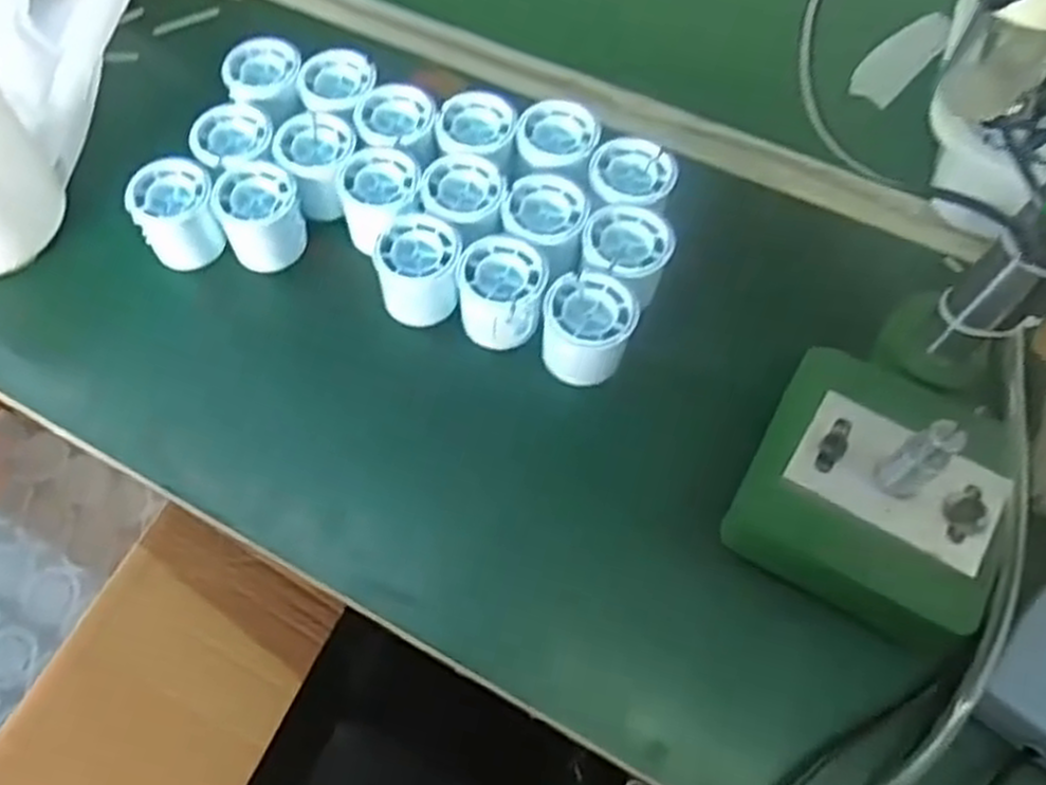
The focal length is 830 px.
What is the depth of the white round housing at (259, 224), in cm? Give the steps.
Endpoints: (259, 161), (259, 274)
Actual size ≈ 7.7 cm
Size in pixels = 274 − 161 = 113 px
Distance from the camera = focal length × actual size / size in pixels = 830 × 7.7 / 113 = 56.6 cm
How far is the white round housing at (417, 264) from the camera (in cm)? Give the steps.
Endpoints: (417, 213), (417, 328)
Actual size ≈ 7.5 cm
Size in pixels = 328 − 213 = 115 px
Distance from the camera = focal length × actual size / size in pixels = 830 × 7.5 / 115 = 54.1 cm
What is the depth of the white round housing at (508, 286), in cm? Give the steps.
Endpoints: (502, 234), (502, 351)
Actual size ≈ 7.4 cm
Size in pixels = 351 − 234 = 117 px
Distance from the camera = focal length × actual size / size in pixels = 830 × 7.4 / 117 = 52.5 cm
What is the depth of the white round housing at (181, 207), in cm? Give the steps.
Endpoints: (161, 158), (189, 271)
Actual size ≈ 8.0 cm
Size in pixels = √((189 − 161)² + (271 − 158)²) = 116 px
Distance from the camera = focal length × actual size / size in pixels = 830 × 8.0 / 116 = 57.2 cm
